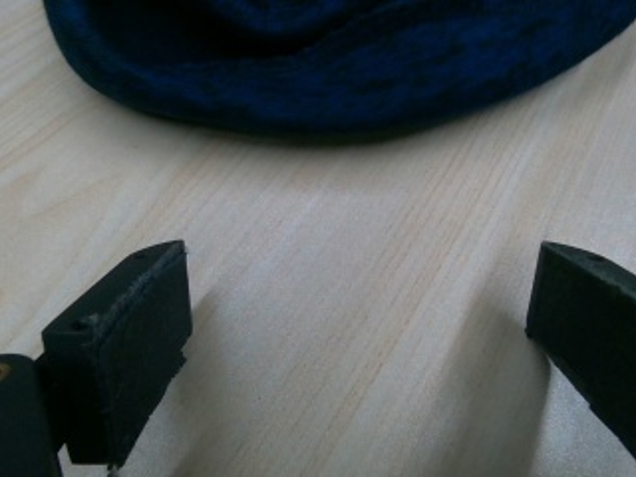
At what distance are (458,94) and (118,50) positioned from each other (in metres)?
0.10

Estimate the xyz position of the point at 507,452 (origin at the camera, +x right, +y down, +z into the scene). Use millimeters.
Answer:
(41, 46, 93)

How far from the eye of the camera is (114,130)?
0.14 metres

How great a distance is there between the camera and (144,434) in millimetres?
95

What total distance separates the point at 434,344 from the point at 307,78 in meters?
0.09

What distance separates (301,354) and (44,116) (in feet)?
0.37

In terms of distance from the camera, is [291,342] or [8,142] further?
[8,142]

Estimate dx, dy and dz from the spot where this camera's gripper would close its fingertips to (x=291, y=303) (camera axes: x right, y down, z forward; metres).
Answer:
(-0.017, 0.009, -0.005)

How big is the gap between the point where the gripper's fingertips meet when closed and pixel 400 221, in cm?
1.8

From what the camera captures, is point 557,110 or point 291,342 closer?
point 291,342

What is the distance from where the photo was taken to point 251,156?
13.0 centimetres

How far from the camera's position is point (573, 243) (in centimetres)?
11.6

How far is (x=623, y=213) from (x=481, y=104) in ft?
0.17

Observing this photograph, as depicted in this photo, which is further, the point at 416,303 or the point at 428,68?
the point at 428,68

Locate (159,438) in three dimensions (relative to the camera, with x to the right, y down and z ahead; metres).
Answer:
(-0.035, 0.044, 0.094)

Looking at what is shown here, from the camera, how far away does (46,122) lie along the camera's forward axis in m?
0.14

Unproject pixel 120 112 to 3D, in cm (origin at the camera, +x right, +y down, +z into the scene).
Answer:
(-6.3, -4.0, 13.8)

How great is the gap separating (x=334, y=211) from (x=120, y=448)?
7.6 cm

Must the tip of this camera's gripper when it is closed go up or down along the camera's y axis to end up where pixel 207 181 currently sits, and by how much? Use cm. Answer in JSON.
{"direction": "up", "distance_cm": 2.4}

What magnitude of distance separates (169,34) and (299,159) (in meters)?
0.06

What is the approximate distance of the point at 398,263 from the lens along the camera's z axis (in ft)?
0.37

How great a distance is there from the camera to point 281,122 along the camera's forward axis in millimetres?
126

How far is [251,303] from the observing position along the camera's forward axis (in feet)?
0.36

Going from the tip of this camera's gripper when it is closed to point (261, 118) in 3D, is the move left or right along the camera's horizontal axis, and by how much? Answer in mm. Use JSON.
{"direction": "left", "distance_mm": 27}

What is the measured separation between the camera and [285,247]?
0.380ft
